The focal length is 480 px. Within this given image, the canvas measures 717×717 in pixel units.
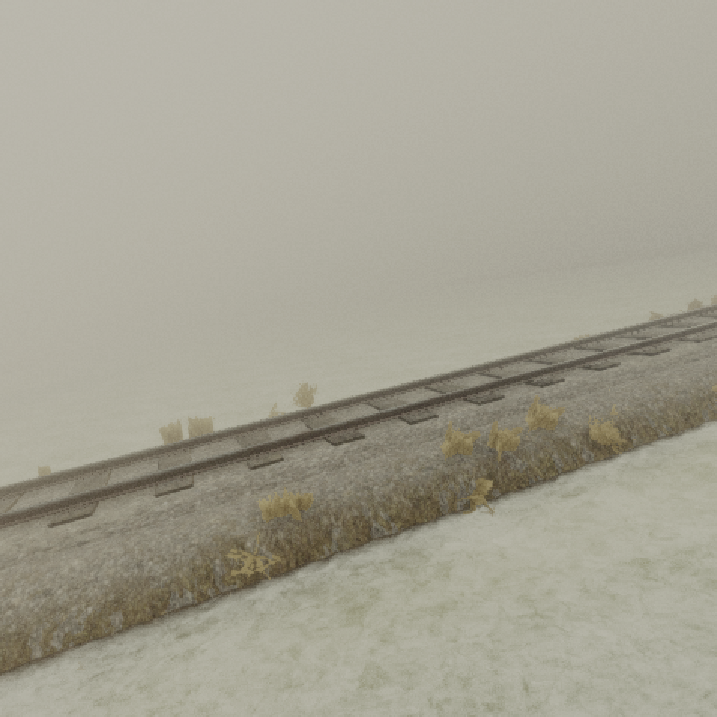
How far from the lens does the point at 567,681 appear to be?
4.63 meters

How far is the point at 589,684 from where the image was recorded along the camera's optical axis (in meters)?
4.56

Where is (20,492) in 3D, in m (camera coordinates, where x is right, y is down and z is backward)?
(-5.82, 2.30, -8.10)

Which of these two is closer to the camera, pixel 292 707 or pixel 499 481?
pixel 292 707

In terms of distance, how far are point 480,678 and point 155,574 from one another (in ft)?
12.2

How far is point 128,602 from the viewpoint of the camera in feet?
18.0

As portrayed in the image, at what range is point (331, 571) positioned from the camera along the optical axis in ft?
20.0

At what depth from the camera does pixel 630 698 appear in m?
4.38

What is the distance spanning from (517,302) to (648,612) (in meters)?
34.1

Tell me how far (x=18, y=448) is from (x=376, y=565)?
16.5 metres

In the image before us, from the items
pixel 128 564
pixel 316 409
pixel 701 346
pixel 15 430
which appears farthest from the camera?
pixel 15 430

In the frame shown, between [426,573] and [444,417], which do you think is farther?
[444,417]

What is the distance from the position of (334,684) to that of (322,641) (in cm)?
62

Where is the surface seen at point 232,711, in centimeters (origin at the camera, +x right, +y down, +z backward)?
(-125, 344, -482)

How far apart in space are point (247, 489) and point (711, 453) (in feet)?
24.3

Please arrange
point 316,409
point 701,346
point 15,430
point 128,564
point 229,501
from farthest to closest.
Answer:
point 15,430 → point 701,346 → point 316,409 → point 229,501 → point 128,564

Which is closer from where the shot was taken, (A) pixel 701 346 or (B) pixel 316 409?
(B) pixel 316 409

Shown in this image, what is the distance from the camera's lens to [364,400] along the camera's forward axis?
10.3m

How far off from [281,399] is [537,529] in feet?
42.1

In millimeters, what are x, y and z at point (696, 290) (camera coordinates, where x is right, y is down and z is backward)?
(17979, -3644, -26481)

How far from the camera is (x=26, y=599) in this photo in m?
5.44

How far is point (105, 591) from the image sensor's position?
18.2ft
